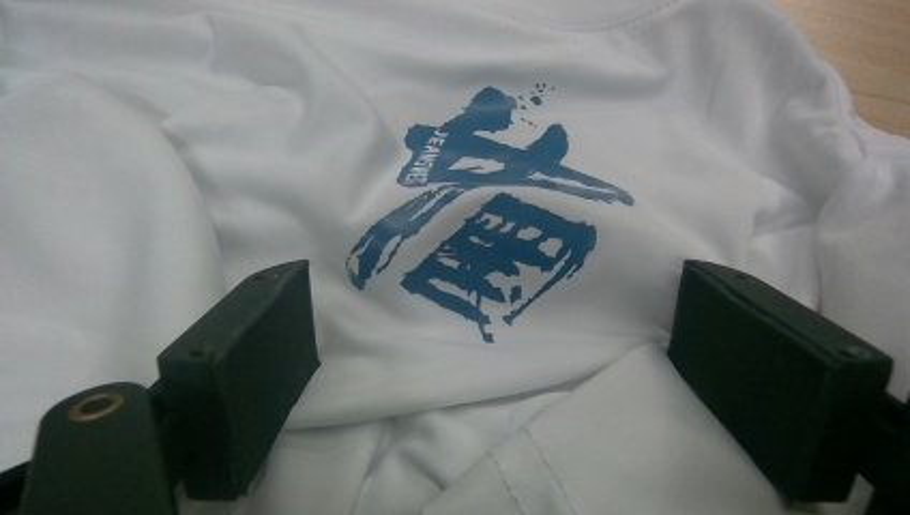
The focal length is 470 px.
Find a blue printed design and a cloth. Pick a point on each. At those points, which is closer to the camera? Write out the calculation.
Blue printed design: pixel (514, 239), depth ≈ 10.2 cm
Cloth: pixel (496, 153), depth ≈ 12.6 cm
Comparison: 10.2 < 12.6
Answer: blue printed design
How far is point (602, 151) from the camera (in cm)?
12.5
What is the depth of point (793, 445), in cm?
6.7
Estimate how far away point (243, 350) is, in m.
0.068
